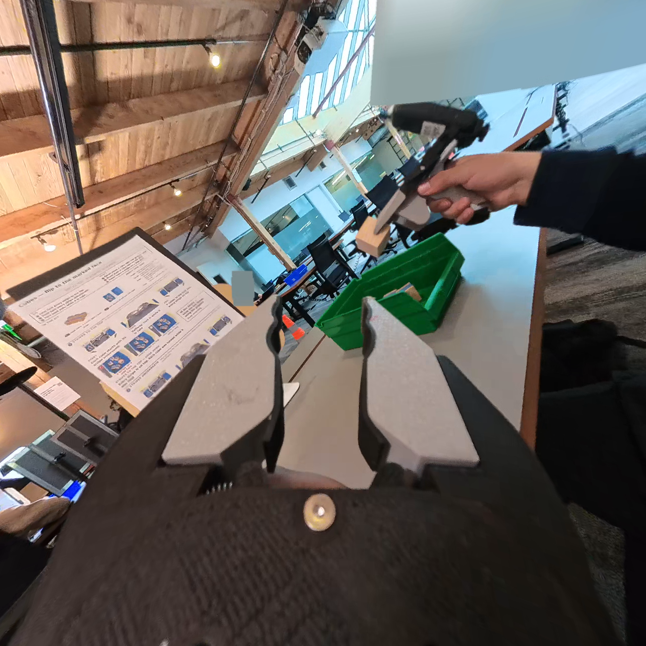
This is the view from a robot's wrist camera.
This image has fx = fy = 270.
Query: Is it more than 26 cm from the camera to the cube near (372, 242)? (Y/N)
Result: Y.
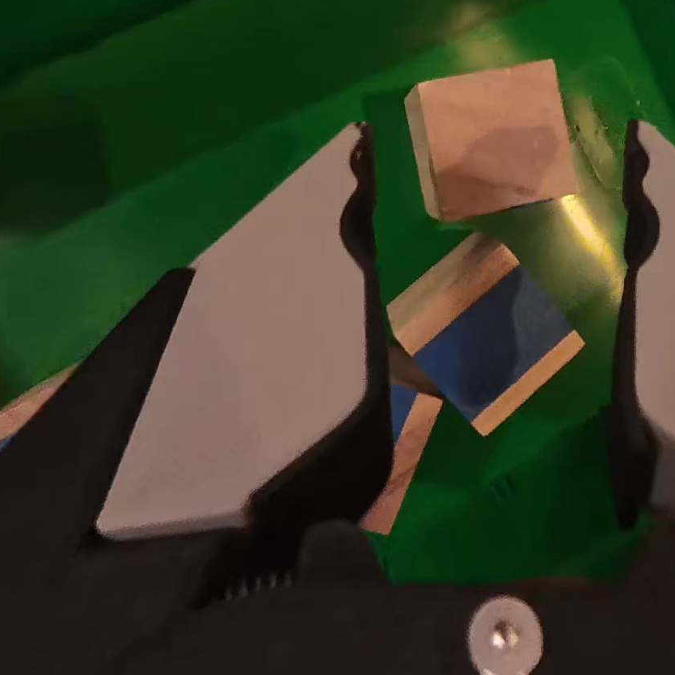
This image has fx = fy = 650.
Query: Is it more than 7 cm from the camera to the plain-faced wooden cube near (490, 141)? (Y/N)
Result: Y.
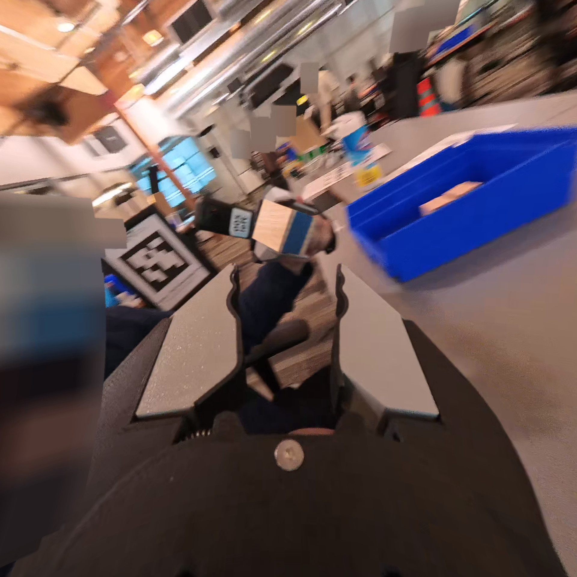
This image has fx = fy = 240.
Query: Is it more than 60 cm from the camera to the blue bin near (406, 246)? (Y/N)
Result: N.
